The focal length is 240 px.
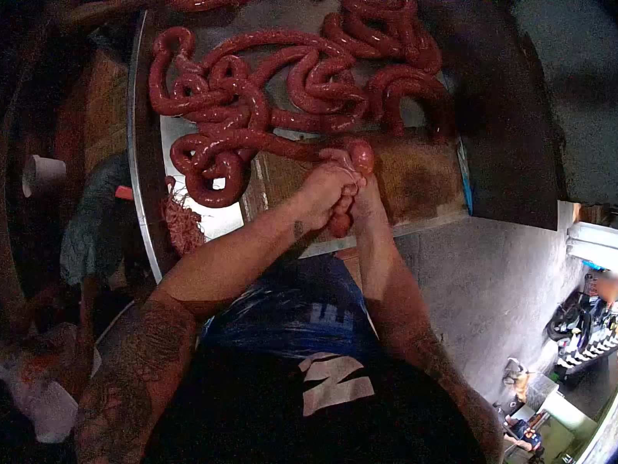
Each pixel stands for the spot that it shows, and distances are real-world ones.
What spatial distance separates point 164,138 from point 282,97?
0.293 meters

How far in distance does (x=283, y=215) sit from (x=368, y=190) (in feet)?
0.528

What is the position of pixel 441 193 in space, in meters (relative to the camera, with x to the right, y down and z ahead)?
(0.350, -0.103, 0.550)

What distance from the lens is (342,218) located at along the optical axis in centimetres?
39.6

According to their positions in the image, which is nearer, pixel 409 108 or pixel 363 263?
pixel 363 263

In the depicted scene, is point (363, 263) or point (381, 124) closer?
point (363, 263)

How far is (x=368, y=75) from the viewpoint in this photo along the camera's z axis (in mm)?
472

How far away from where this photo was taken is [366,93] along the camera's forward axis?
48.1 centimetres

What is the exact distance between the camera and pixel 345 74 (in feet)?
1.537

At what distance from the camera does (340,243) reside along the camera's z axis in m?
0.541

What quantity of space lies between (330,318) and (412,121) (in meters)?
0.493

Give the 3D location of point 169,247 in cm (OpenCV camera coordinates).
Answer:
(-32.3, 3.3, 47.9)

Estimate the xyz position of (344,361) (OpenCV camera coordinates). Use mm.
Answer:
(36, 134, 218)

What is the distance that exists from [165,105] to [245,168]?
0.278 meters

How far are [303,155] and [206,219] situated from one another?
257 millimetres

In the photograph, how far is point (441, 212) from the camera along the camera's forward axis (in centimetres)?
56.2

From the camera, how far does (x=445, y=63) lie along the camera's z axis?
46.7 centimetres

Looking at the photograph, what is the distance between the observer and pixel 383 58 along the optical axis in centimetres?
46.3

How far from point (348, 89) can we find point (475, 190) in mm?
456

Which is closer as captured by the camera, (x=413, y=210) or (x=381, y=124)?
(x=381, y=124)

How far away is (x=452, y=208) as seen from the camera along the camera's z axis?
22.07 inches
